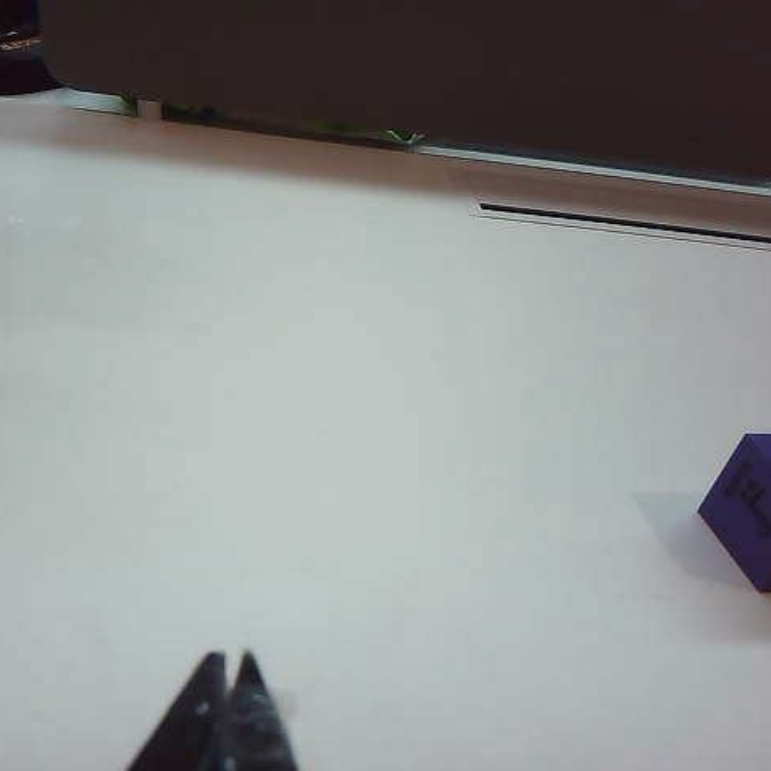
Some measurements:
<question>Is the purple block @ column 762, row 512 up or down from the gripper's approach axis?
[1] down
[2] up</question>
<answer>1</answer>
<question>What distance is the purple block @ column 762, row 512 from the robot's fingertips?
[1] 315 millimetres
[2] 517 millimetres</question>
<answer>1</answer>
